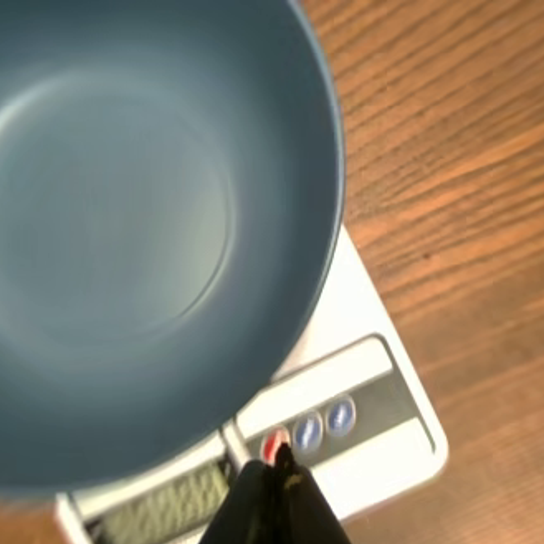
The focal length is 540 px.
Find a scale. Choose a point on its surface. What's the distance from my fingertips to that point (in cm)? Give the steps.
Where the fingertips would meet: at (277, 489), depth ≈ 9.5 cm
Scale: at (344, 407), depth ≈ 21.2 cm
Forward = object depth - fingertip depth = 21.2 - 9.5 = 11.7 cm
Right of the fingertips ≈ 2.5 cm
Down from the fingertips ≈ 0.9 cm
Straight-line distance = sqrt(forward^2 + right^2 + down^2) = sqrt(11.7^2 + 2.5^2 + 0.9^2) = 12.0 cm
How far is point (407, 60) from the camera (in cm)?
23.8
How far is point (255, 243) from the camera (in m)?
0.19
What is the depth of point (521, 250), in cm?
23.1
